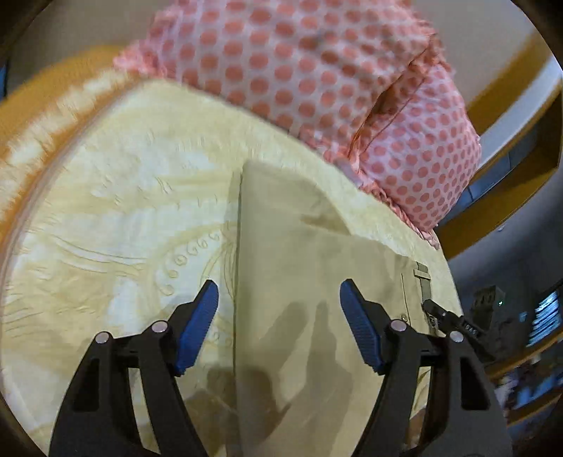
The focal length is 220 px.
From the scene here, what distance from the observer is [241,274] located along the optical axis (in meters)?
0.151

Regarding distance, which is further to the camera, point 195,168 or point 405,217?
point 405,217

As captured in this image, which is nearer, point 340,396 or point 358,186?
point 340,396

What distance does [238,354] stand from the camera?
4.62 inches

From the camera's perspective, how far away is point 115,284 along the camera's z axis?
0.329ft

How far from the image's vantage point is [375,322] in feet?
0.254

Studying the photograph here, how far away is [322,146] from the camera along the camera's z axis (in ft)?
1.229

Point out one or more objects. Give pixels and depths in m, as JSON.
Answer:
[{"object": "yellow patterned bedspread", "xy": [116, 218], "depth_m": 0.120}]

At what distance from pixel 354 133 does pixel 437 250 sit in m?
0.523

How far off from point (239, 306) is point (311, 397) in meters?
0.086

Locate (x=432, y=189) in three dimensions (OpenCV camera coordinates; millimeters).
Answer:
(394, -103, 453)

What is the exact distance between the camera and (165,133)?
18.9 cm

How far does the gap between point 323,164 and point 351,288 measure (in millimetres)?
297

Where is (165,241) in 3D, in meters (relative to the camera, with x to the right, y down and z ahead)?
(-0.080, 0.008, 0.136)

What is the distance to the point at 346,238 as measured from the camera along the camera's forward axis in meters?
0.235

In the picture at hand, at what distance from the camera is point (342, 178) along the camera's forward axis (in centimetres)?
38.1

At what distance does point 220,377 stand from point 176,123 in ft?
0.817

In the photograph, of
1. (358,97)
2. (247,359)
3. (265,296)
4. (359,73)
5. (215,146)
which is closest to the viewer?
(247,359)
